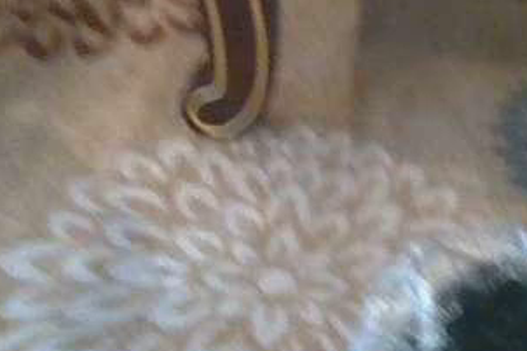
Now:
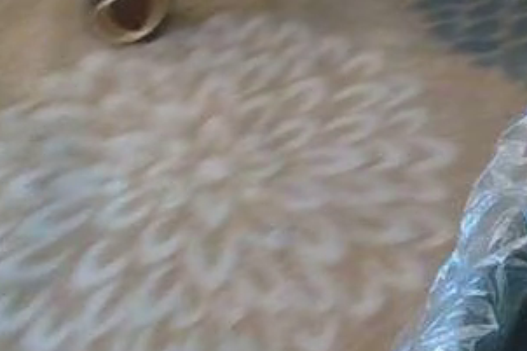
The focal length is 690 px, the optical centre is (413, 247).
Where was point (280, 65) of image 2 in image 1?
[356, 186]
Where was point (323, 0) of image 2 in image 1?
[408, 130]
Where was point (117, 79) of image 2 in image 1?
[196, 171]
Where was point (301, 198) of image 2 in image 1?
[360, 329]
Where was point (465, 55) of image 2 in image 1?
out of view
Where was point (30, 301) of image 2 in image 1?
out of view
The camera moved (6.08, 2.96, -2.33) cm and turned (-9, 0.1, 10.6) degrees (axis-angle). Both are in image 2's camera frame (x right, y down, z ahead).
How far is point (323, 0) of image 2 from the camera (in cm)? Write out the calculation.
Match in image 1: (408, 130)
Lens distortion: small
Without the rotation = (408, 130) rotated by (9, -0.1, -10.6) degrees = (374, 18)
Disparity in x = 374 - 323 = 51 px
Pixels from centre = 374 - 413 = -39 px
Depth = (focal length * move right - pixels from centre * move ahead) / disparity = (690 * 6.08 - (-39) * (-2.33)) / 51 = (4195.2 - 90.87) / 51 = 4104.33 / 51 = 80.5 cm
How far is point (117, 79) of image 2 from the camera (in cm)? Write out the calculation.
Match in image 1: (196, 171)
Lens distortion: small
Without the rotation = (196, 171) rotated by (9, -0.1, -10.6) degrees = (168, 102)
Disparity in x = 168 - 117 = 51 px
Pixels from centre = 168 - 413 = -245 px
Depth = (focal length * move right - pixels from centre * move ahead) / disparity = (690 * 6.08 - (-245) * (-2.33)) / 51 = (4195.2 - 570.85) / 51 = 3624.35 / 51 = 71.1 cm
